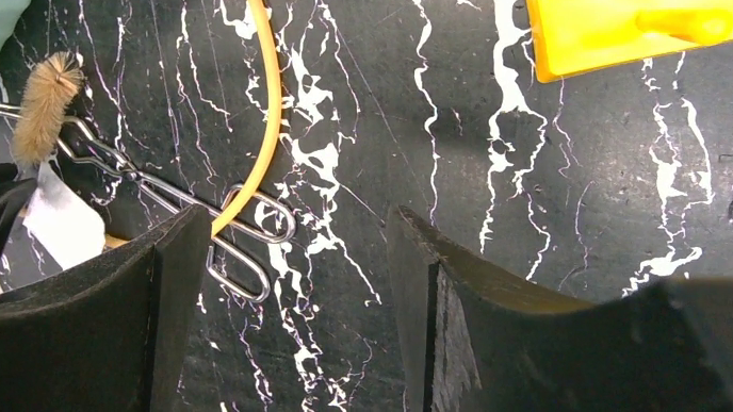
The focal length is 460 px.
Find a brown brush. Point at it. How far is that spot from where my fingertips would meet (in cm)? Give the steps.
Where the fingertips would meet: pixel (294, 216), depth ≈ 14.9 cm
Brown brush: pixel (56, 77), depth ≈ 29.2 cm
Ahead = object depth - fingertip depth = 29.2 - 14.9 = 14.3 cm
Right of the fingertips ≈ -15.9 cm
Down from the fingertips ≈ -7.1 cm
Distance = √(ahead² + right² + down²) = √(14.3² + (-15.9)² + (-7.1)²) = 22.5 cm
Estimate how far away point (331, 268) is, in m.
0.270
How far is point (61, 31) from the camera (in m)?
0.304
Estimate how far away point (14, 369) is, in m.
0.054
